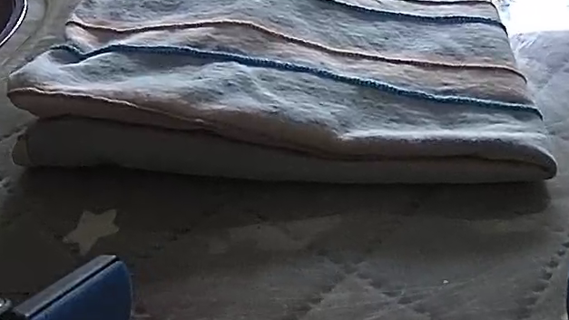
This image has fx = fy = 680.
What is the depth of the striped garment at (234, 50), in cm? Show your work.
Actual size ≈ 18.9 cm
Opposite edges: (59, 45), (514, 59)
Size in the image = √((514 − 59)² + (59 − 45)²) = 455 px
Depth = focal length × actual size ÷ size in the image = 680 × 18.9 ÷ 455 = 28.2 cm
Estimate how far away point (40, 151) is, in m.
0.231
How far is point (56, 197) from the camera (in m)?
0.225
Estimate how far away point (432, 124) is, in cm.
24.2
